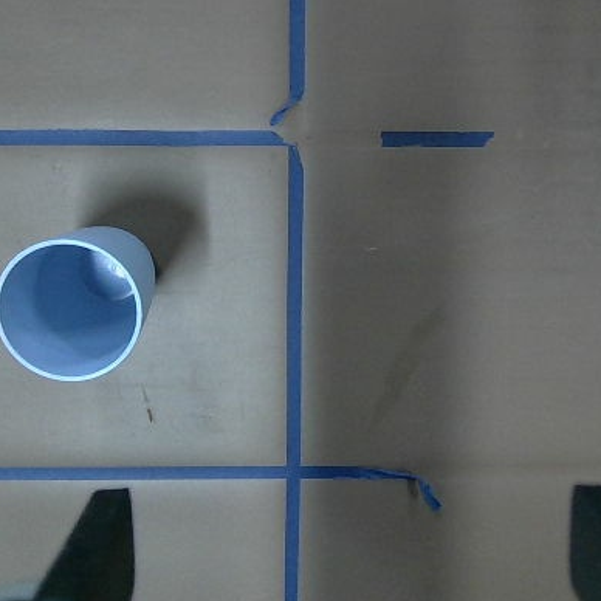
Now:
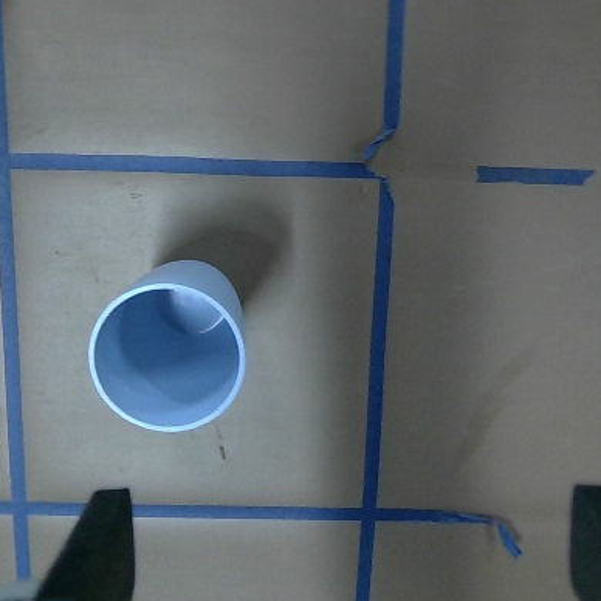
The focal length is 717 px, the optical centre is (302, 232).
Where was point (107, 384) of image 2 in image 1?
[17, 338]
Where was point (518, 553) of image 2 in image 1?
[437, 506]
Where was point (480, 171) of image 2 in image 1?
[384, 136]
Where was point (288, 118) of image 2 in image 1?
[198, 90]
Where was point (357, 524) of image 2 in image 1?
[282, 482]
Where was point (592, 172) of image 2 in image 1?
[492, 134]
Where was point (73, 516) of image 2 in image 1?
[9, 483]
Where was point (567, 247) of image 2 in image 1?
[472, 207]
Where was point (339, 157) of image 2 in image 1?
[250, 125]
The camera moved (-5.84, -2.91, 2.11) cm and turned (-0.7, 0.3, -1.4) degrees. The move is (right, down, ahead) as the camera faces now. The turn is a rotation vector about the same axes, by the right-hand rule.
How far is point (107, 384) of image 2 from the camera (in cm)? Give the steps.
Match in image 1: (17, 338)
Lens distortion: small
Without the rotation = (17, 338) rotated by (0.7, -0.3, 1.4) degrees = (11, 322)
Disparity in x = 11 - 107 = -96 px
Pixels from centre = 11 - 302 = -291 px
Depth = (focal length * move right - pixels from centre * move ahead) / disparity = (717 * (-5.84) - (-291) * 2.11) / (-96) = (-4187.28 - (-614.01)) / (-96) = -3573.27 / (-96) = 37.2 cm
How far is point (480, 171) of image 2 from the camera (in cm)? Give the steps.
Match in image 1: (384, 136)
Lens distortion: small
Without the rotation = (384, 136) rotated by (0.7, -0.3, 1.4) degrees = (383, 129)
Disparity in x = 383 - 480 = -97 px
Pixels from centre = 383 - 302 = 81 px
Depth = (focal length * move right - pixels from centre * move ahead) / disparity = (717 * (-5.84) - 81 * 2.11) / (-97) = (-4187.28 - 170.91) / (-97) = -4358.19 / (-97) = 44.9 cm
